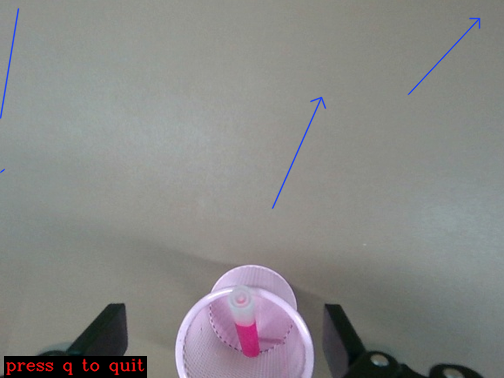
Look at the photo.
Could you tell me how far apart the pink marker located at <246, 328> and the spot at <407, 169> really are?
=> The vector from the pink marker located at <246, 328> to the spot at <407, 169> has a length of 19.9 cm.
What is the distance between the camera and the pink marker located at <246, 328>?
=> From the lens, the pink marker located at <246, 328> is about 21.7 cm away.
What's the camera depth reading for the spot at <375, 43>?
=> The distance from the camera to the spot at <375, 43> is 31.1 cm.
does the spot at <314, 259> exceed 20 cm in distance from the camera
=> Yes
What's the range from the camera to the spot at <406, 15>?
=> The camera sees the spot at <406, 15> at a depth of 31.0 cm.
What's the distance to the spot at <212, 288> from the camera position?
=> The spot at <212, 288> is at a depth of 30.7 cm.
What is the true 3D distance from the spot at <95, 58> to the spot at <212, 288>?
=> Going straight from the spot at <95, 58> to the spot at <212, 288> covers 24.7 cm.
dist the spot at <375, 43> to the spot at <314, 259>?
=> The distance of the spot at <375, 43> from the spot at <314, 259> is about 20.3 cm.
